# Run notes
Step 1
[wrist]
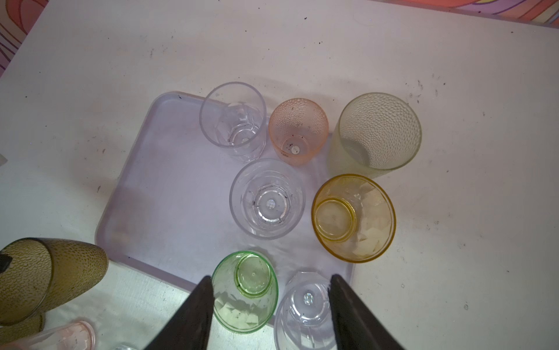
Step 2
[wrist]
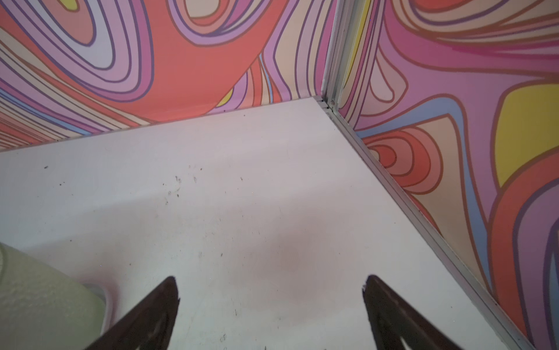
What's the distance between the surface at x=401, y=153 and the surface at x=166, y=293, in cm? about 37.9 cm
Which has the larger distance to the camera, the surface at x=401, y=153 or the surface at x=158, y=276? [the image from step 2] the surface at x=401, y=153
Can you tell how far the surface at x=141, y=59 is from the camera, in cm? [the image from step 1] about 38.8 cm
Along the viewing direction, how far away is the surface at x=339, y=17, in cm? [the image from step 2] about 38.4 cm
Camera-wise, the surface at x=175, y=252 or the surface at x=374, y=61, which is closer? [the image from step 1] the surface at x=175, y=252
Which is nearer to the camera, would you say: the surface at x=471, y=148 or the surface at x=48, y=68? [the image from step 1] the surface at x=471, y=148
